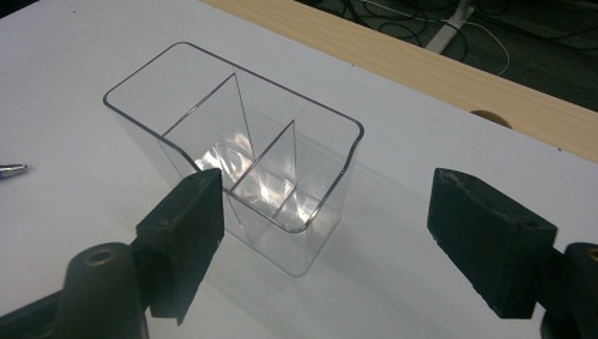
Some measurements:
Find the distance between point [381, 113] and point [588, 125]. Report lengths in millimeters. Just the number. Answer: 213
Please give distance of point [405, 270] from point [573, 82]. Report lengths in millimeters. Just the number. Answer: 1479
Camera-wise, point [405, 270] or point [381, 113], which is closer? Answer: point [405, 270]
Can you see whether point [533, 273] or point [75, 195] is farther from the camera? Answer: point [75, 195]
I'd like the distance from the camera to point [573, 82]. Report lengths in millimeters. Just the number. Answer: 1204
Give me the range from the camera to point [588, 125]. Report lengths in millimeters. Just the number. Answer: 303
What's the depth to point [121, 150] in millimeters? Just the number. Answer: 265
